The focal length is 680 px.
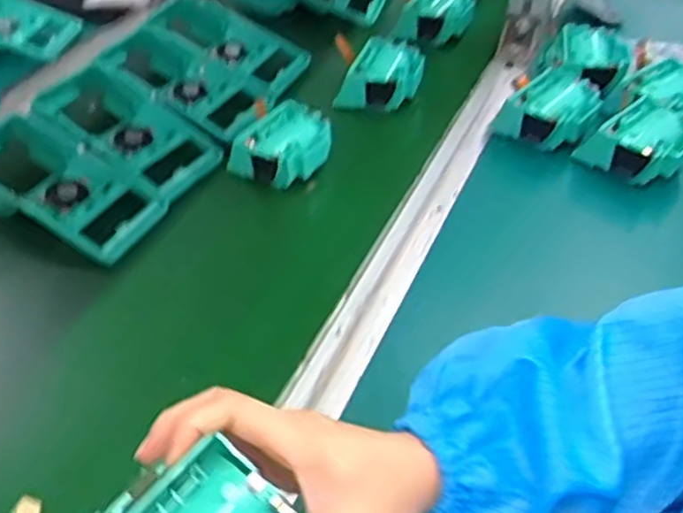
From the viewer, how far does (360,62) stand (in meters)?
0.678

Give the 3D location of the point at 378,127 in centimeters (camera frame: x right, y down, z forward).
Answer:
(4.0, -13.8, 73.5)

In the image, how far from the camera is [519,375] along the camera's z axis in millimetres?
315

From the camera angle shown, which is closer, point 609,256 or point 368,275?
point 368,275

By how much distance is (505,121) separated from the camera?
62.4cm

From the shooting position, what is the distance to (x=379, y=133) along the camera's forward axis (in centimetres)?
73.9

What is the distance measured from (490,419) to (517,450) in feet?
0.060

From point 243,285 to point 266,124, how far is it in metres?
0.148

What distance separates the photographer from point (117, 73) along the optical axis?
659 mm

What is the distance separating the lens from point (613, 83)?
0.638m

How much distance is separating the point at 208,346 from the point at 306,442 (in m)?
0.355

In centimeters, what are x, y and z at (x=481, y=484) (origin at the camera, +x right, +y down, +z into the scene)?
(6.3, 10.4, 31.3)

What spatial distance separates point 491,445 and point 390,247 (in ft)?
0.778

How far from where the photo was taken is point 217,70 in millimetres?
697

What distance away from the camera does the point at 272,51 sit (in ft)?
2.373

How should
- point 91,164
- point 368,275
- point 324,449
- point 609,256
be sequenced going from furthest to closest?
point 609,256 → point 91,164 → point 368,275 → point 324,449

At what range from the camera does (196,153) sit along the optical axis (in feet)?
2.039

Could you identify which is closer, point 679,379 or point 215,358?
point 679,379

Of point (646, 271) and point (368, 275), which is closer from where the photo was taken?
point (368, 275)

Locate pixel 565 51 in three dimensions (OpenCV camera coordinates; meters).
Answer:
(0.224, -0.206, 0.692)

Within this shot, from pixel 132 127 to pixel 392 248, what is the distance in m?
0.284

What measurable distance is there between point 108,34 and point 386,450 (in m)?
0.694

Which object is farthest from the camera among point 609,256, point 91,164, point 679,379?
point 609,256
